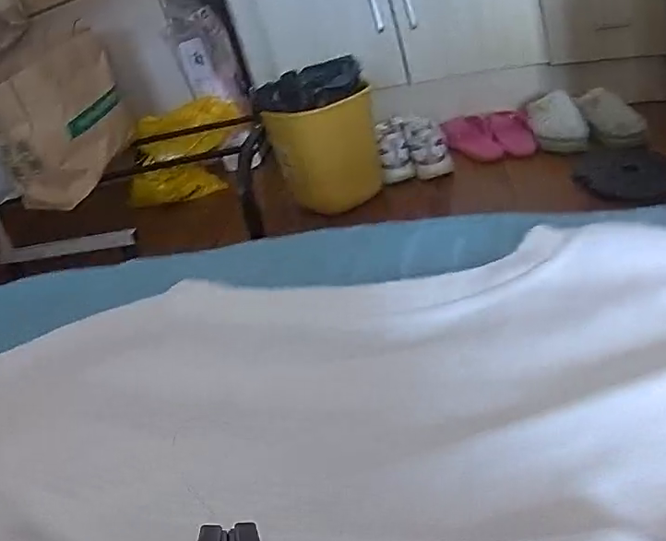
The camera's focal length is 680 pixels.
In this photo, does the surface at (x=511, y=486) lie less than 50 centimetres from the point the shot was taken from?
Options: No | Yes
Yes
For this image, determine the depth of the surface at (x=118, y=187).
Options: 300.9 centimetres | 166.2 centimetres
166.2 centimetres
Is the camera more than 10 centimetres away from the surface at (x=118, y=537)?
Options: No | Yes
Yes
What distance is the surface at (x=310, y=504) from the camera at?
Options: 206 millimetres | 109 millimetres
206 millimetres
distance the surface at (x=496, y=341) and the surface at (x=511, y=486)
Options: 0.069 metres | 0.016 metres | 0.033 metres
0.069 metres
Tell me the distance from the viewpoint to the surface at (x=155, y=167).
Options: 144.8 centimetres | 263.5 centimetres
144.8 centimetres
